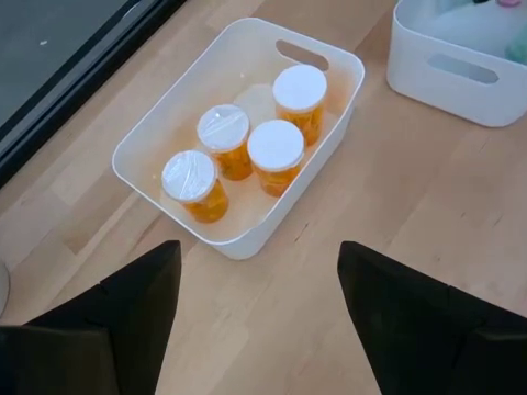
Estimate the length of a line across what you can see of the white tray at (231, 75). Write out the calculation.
Actual size ≈ 21.2 cm
Opposite edges: (172, 218), (309, 38)
Size in pixels = √((309 - 172)² + (218 - 38)²) = 226 px
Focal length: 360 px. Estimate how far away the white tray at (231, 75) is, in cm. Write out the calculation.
Distance from the camera = focal length · actual size / size in pixels = 360 · 21.2 / 226 = 33.8 cm
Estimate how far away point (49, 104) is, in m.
0.44
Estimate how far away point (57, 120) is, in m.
0.44
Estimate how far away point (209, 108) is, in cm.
37.1
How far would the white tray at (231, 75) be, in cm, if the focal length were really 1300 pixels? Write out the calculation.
Distance from the camera = focal length · actual size / size in pixels = 1300 · 21.2 / 226 = 121.9 cm
